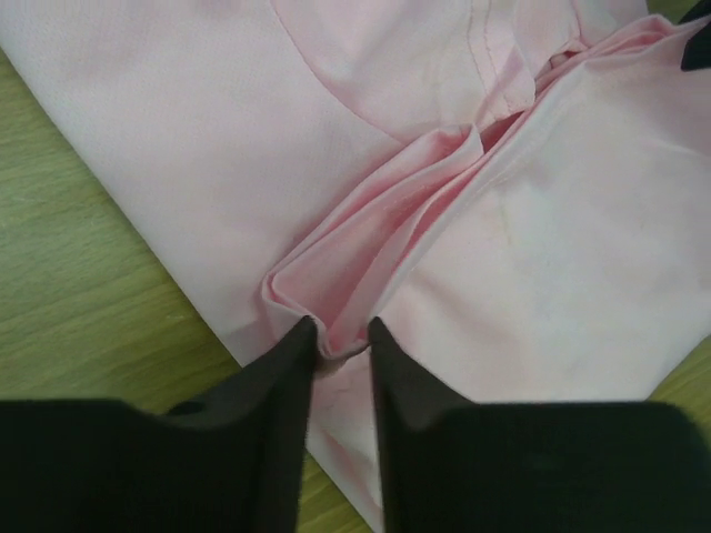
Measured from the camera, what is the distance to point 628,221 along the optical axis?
0.215m

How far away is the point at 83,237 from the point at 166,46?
0.068 metres

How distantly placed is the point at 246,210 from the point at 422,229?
0.065 meters

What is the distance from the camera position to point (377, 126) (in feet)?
0.543

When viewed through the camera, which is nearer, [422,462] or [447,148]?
[422,462]

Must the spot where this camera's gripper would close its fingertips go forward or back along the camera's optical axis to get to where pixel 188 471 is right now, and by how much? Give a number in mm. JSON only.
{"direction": "back", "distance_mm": 106}

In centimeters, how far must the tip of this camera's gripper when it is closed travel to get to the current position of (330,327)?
1.2

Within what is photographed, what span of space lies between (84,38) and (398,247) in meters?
0.120

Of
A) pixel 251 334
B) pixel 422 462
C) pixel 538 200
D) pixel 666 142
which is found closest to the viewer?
pixel 422 462

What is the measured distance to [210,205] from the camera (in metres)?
0.151

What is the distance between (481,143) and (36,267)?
16.3 centimetres

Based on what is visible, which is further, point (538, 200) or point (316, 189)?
point (538, 200)

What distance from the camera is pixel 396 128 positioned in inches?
6.61

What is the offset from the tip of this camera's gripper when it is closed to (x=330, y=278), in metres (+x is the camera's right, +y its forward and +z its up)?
(-0.004, 0.013, 0.016)

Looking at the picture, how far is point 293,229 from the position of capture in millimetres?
160

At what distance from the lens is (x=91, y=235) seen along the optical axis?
144 millimetres

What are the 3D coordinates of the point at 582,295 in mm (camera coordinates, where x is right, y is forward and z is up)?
(107, 207, -12)

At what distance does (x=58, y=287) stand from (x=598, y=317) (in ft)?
0.751

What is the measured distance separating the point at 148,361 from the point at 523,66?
0.605 feet

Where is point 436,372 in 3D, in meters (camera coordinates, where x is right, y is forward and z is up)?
(0.032, 0.179, -0.042)

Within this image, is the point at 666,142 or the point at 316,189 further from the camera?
the point at 666,142

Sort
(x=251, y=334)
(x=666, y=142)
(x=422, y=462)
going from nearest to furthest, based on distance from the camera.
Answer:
(x=422, y=462) < (x=251, y=334) < (x=666, y=142)

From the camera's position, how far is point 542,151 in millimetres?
191

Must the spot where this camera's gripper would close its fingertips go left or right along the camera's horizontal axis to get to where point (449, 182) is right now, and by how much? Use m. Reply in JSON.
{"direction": "right", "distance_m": 0.041}

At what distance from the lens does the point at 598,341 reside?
0.700 feet

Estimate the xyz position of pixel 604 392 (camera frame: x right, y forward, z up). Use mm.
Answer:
(124, 217, -61)

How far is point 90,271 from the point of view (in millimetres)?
145
